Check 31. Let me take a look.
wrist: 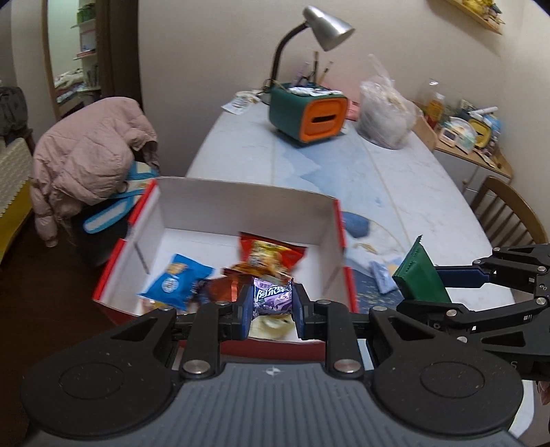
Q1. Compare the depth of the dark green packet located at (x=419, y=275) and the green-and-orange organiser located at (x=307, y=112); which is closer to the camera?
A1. dark green packet

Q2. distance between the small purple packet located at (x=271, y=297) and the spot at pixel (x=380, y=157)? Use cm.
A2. 69.9

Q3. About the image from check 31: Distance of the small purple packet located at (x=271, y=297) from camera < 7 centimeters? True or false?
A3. false

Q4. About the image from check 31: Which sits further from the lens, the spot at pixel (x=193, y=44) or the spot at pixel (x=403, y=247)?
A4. spot at pixel (x=193, y=44)

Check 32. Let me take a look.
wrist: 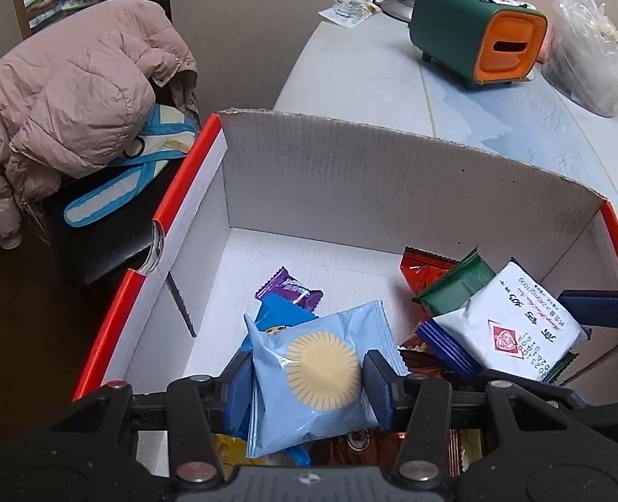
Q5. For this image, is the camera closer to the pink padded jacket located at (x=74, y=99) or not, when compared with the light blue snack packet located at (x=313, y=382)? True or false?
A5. false

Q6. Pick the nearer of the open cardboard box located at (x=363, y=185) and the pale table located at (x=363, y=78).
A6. open cardboard box

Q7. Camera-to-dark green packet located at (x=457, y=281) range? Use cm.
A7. 19.5

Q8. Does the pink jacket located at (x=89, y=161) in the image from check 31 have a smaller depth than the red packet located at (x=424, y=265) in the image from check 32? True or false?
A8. false

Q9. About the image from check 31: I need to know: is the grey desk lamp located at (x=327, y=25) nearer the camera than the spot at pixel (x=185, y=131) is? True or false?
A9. true

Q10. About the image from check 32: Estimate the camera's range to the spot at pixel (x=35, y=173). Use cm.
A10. 64.3

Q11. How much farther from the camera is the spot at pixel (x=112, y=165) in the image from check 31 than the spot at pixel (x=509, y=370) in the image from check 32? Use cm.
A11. 57.2

